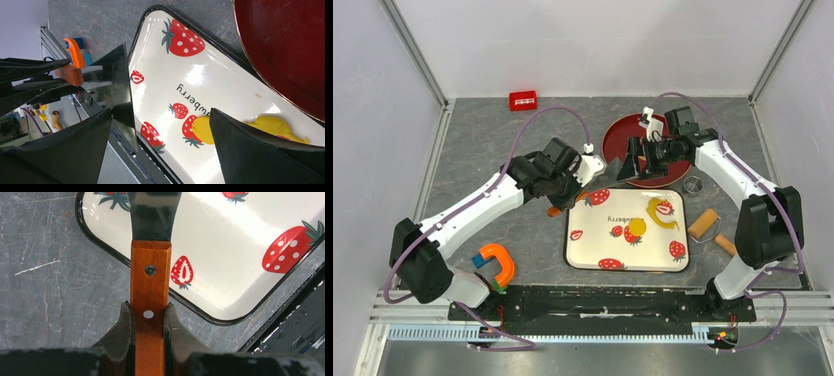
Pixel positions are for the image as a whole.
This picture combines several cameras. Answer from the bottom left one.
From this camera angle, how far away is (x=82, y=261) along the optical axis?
0.280 meters

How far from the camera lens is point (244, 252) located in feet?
0.900

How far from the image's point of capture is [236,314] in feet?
0.959

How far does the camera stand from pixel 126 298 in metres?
0.298

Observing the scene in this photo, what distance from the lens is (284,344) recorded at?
322mm

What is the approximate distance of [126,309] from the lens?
12.2 cm

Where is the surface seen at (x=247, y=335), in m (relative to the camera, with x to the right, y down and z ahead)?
(0.126, 0.077, 0.318)

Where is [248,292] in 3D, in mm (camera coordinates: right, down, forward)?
(116, 11, 289)

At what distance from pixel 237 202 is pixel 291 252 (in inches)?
3.71

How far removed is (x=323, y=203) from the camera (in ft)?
0.839

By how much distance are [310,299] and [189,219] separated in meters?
0.203

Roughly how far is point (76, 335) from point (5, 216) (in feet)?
0.611

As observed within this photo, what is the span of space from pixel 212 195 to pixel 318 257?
0.162 m

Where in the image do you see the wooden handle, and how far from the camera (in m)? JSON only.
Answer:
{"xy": [150, 286], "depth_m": 0.124}

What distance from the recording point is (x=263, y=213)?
260mm

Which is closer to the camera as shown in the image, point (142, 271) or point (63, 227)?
point (142, 271)

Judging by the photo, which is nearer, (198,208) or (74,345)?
(198,208)

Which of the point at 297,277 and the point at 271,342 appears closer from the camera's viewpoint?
the point at 297,277
